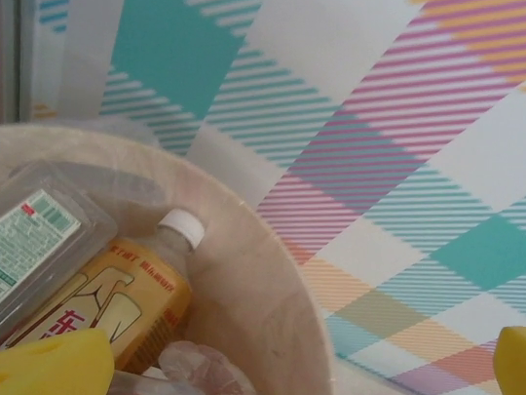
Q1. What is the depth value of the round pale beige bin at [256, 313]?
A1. 11 in.

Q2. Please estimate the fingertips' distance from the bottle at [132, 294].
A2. 6 in.

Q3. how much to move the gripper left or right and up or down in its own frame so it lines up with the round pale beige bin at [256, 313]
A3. Left: 1 in, down: 5 in.

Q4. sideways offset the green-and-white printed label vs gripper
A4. Left: 5 in.

